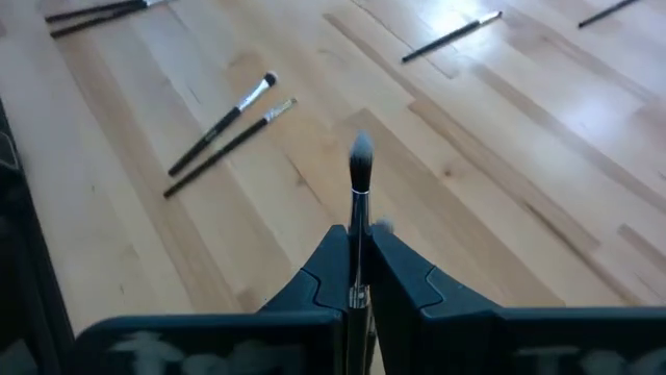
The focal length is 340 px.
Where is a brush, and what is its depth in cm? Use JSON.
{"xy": [269, 79], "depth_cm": 32.8}
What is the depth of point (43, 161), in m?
0.28
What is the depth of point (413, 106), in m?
0.31
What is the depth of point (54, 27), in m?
0.37
